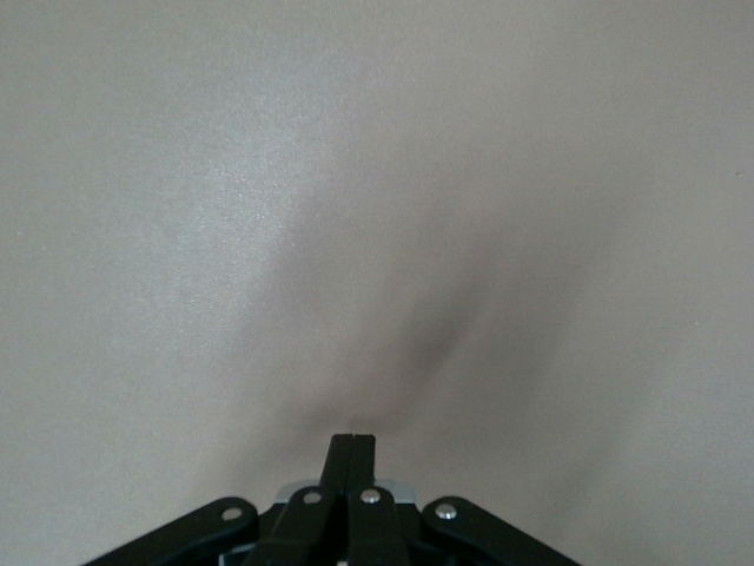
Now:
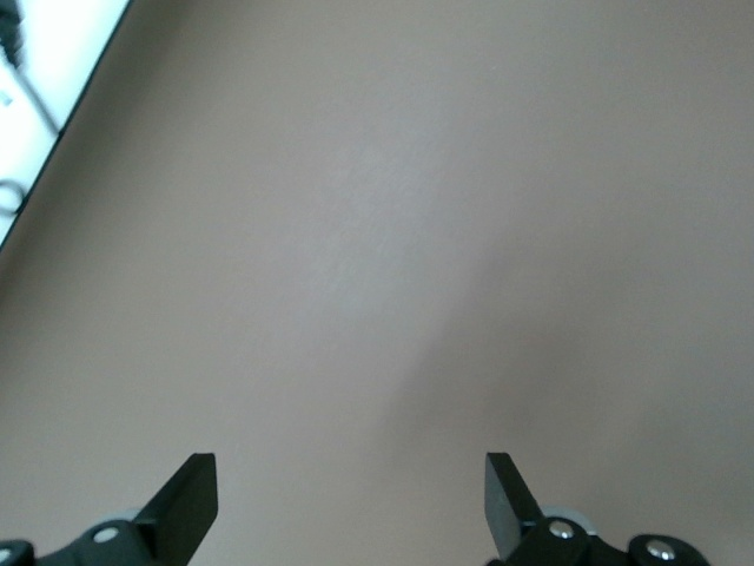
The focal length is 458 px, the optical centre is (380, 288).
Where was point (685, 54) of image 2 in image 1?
out of view
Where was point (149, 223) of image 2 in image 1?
out of view
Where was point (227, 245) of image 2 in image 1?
out of view
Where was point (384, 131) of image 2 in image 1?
out of view
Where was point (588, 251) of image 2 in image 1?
[504, 221]
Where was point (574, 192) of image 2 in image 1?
[466, 75]
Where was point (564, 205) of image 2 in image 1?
[445, 108]
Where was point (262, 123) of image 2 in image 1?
out of view
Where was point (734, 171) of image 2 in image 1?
out of view
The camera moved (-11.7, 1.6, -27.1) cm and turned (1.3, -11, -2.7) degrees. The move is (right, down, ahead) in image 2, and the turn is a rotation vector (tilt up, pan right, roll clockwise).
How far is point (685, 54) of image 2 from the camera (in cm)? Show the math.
Same point in image 1: out of view, so can't triangulate
Estimated depth ≈ 42.0 cm
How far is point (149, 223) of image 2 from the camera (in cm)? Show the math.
Same point in image 1: out of view, so can't triangulate
Estimated depth ≈ 48.9 cm
